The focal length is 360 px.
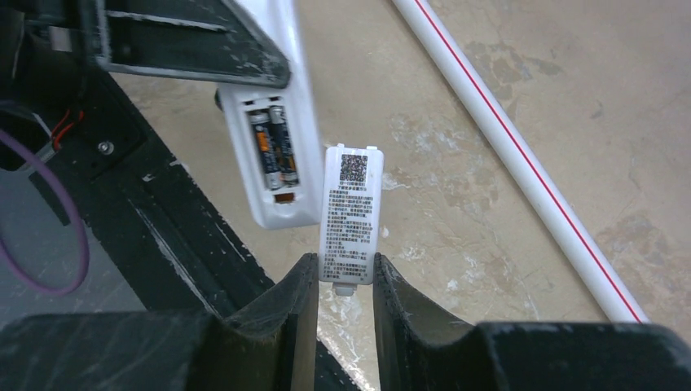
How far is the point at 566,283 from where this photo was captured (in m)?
0.312

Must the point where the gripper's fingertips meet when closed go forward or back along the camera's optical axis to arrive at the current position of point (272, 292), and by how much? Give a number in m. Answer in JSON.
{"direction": "back", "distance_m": 0.051}

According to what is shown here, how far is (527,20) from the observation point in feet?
1.120

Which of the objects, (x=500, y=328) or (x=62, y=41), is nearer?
(x=500, y=328)

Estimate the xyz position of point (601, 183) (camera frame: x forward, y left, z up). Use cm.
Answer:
(32.1, -22.9, 1.5)

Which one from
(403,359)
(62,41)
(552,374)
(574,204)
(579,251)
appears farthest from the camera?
(574,204)

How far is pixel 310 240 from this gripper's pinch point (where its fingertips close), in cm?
18.5

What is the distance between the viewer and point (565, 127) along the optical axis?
12.92 inches

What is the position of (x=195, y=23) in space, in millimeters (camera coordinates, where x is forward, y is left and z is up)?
(158, 70, 80)

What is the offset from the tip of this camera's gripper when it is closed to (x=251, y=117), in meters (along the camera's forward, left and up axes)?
(0.035, 0.050, 0.069)

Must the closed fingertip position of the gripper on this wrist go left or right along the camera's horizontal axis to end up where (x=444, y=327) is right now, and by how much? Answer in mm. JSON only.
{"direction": "right", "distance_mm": 21}

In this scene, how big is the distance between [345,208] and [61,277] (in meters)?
0.347

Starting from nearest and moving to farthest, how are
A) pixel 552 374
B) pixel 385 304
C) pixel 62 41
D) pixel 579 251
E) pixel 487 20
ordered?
pixel 552 374, pixel 385 304, pixel 62 41, pixel 579 251, pixel 487 20

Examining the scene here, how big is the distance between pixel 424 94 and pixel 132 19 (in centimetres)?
25.0

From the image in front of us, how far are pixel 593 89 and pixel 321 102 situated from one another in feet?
0.848

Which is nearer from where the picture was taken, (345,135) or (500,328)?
(500,328)

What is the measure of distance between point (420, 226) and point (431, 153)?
0.069 meters

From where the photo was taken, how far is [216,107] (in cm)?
34.9

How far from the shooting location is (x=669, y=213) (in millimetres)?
315

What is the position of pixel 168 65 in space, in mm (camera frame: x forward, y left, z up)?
(162, 85, 62)

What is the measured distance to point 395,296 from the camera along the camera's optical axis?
94mm

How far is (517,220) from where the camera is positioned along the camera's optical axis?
0.321 m

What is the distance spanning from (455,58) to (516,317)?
0.237 meters

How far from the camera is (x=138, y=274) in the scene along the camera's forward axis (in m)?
0.335

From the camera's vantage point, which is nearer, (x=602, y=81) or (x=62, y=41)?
(x=62, y=41)

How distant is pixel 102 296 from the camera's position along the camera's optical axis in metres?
0.334

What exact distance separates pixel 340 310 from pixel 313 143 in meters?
0.185
